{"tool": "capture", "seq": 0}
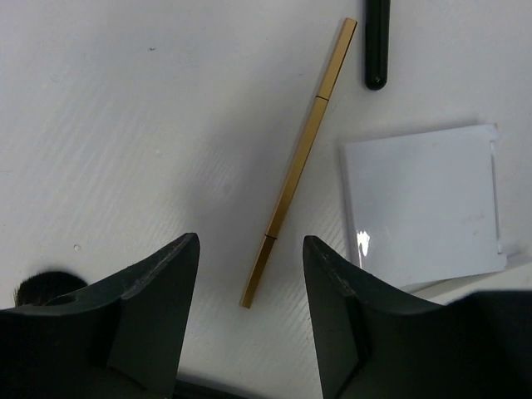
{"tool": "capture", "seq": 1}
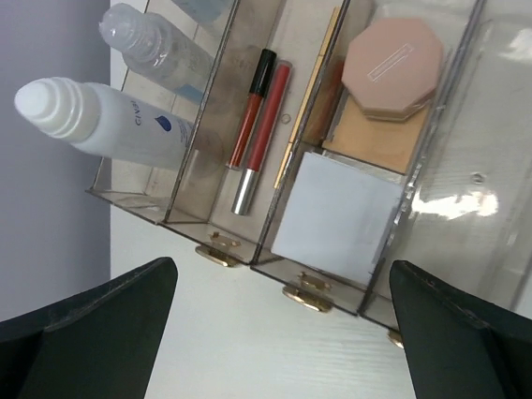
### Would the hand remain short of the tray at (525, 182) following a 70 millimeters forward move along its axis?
Yes

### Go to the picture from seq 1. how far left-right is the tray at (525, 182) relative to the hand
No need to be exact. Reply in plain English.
166 millimeters to the right, more or less.

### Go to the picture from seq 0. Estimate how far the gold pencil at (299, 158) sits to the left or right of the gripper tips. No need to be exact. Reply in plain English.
Roughly 23 millimeters to the right.

